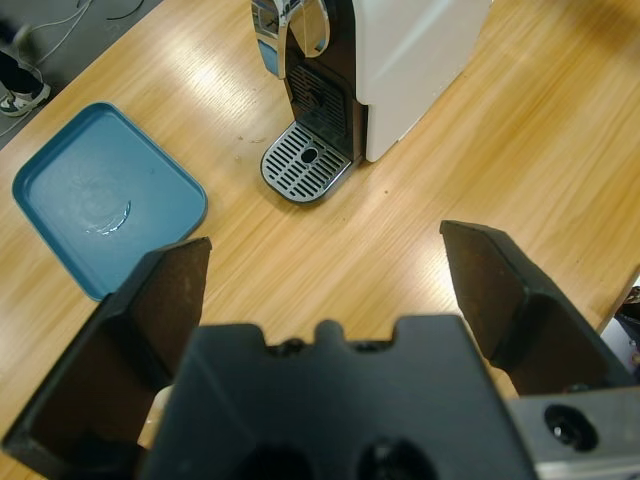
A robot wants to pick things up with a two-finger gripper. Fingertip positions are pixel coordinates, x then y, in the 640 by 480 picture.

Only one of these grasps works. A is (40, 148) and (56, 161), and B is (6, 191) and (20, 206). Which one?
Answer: A

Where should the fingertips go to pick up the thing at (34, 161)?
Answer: [[136, 146], [153, 127]]

